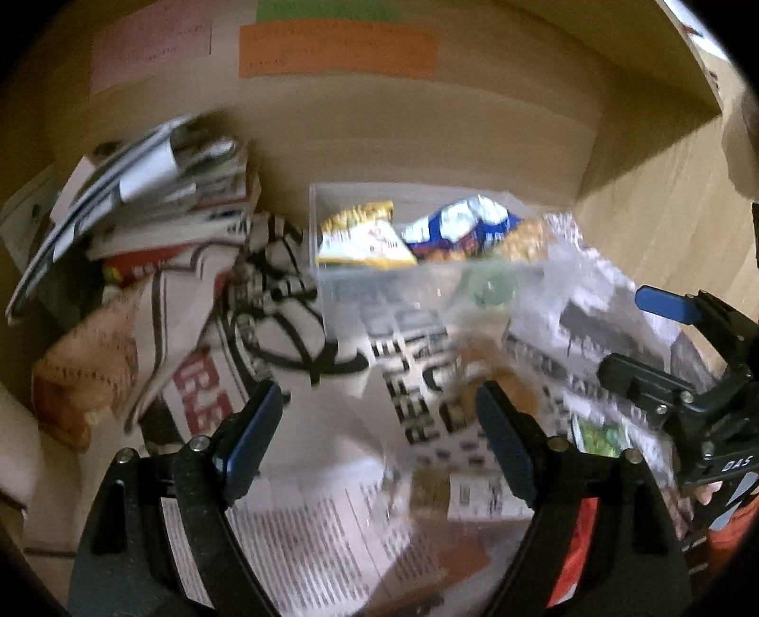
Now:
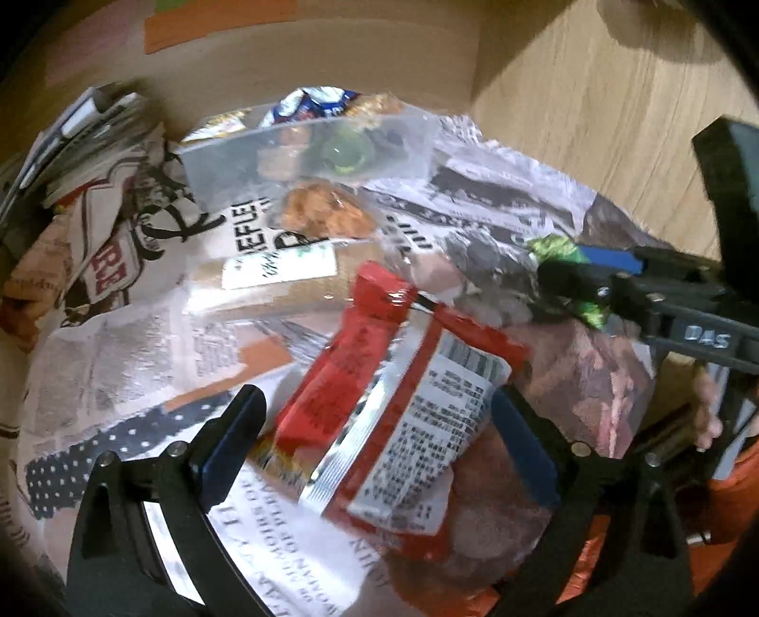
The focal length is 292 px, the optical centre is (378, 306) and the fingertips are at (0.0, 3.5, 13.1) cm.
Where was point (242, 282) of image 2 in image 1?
[467, 516]
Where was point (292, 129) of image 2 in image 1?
[454, 263]
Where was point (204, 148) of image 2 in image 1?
[354, 277]
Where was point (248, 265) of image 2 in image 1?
[473, 498]
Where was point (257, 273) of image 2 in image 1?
[483, 510]
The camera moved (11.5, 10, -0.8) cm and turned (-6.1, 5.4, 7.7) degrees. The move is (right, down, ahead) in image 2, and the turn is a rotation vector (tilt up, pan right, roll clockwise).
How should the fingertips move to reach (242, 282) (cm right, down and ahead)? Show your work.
Match in image 1: (467, 516)
Lens distortion: too large to triangulate
Depth by eye ~ 13.6 cm
Right of the camera ~ -6.9 cm
Down from the camera ~ -1.2 cm
Offset = (right, down, depth) - fingertips = (-6.9, -1.2, 13.6) - (0.0, 3.5, 13.1) = (-6.9, -4.7, 0.5) cm
Between the fingers? no
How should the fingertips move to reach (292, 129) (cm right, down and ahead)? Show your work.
Match in image 1: (454, 263)
Lens distortion: too large to triangulate
Depth by eye ~ 21.6 cm
Right of the camera ~ -7.6 cm
Down from the camera ~ -15.6 cm
Offset = (right, down, depth) - fingertips = (-7.6, -15.6, 21.6) - (0.0, 3.5, 13.1) = (-7.6, -19.1, 8.5) cm
Between the fingers? no
